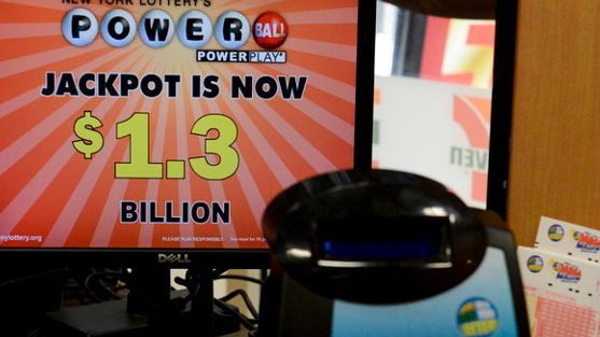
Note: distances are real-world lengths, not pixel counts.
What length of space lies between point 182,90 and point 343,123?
198 mm

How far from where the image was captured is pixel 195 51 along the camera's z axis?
1005mm

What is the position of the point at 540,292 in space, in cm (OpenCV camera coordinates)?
(24, 13, 84)

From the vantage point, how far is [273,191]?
101cm

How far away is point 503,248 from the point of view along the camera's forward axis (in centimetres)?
51

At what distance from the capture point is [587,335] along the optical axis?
81 centimetres

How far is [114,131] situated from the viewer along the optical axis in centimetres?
100

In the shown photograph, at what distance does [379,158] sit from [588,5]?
269 cm

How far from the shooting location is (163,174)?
3.32 feet

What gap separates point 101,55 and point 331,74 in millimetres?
276

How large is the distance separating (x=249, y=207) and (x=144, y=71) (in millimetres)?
207

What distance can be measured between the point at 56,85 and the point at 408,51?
2.81 m

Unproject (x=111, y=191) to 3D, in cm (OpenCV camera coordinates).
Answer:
(-23, 3, 101)

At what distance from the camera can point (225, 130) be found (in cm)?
101

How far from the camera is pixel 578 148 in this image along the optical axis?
2.80ft

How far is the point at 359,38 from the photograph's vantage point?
1.01m

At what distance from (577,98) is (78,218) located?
592mm

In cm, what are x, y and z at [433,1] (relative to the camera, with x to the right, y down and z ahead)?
(43, -54, 270)
